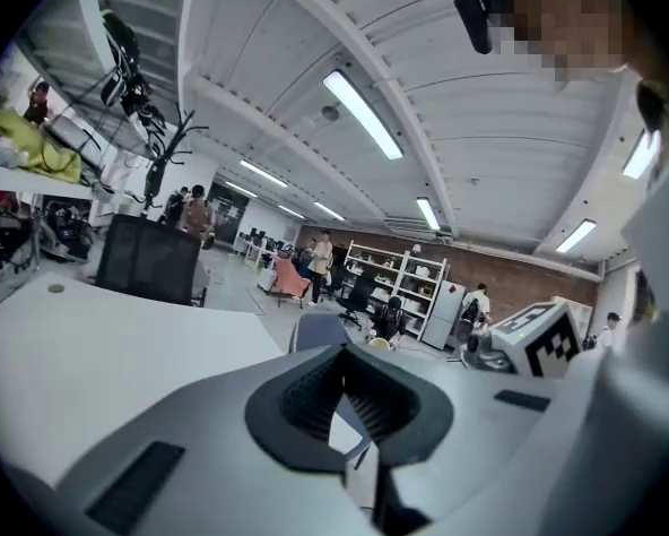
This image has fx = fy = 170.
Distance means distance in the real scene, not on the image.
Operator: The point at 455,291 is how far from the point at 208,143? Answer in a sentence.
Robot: The distance is about 669cm.
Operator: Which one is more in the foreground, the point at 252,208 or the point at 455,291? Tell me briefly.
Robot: Looks like the point at 455,291.
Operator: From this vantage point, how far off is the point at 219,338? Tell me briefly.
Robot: 45cm from the camera.
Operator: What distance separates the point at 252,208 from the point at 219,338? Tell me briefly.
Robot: Just about 474cm.
